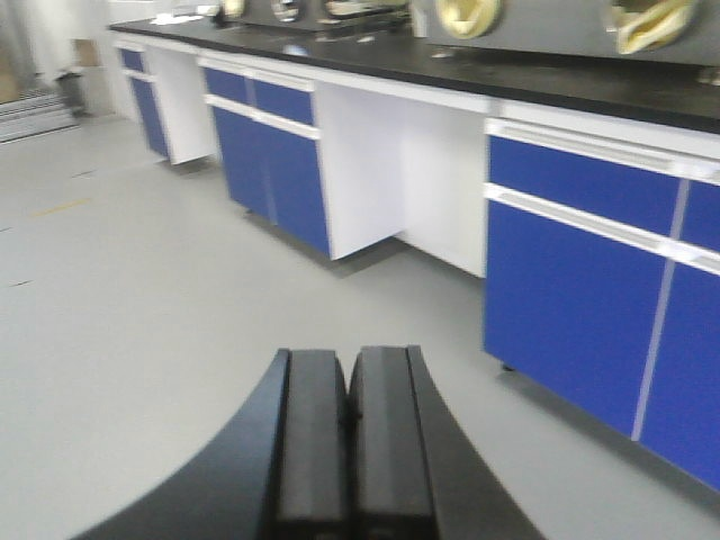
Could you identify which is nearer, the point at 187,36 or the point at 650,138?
the point at 650,138

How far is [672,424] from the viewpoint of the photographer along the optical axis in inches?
40.94

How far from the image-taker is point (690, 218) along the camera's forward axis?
875mm

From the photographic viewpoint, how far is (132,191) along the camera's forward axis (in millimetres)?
2847

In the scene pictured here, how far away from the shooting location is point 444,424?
0.308 ft

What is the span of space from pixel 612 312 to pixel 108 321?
4.873 ft

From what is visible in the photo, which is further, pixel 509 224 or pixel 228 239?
pixel 228 239

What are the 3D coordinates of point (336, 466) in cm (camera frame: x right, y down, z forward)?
(-0.2, 3.4, 8.5)

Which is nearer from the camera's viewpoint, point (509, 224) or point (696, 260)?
point (696, 260)

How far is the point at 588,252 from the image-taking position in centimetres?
104.2

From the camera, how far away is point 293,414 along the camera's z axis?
9.7 cm

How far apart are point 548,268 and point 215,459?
3.715 feet

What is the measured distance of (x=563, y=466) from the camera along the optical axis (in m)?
1.19

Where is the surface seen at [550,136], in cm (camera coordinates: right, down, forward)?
(37.2, -19.9, 102.3)

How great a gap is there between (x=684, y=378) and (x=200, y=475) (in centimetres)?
111.0

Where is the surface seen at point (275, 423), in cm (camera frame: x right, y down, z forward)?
(-1.2, 3.0, 9.2)

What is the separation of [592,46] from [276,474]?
44.69 inches

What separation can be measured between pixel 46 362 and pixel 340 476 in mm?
1813

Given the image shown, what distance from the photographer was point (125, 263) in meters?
2.15

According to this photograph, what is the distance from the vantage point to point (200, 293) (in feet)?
6.29

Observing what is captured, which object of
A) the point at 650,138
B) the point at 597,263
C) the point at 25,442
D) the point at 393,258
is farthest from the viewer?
the point at 393,258

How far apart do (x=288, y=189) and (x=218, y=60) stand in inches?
21.42

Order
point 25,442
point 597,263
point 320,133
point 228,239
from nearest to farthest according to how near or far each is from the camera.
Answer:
point 597,263, point 25,442, point 320,133, point 228,239
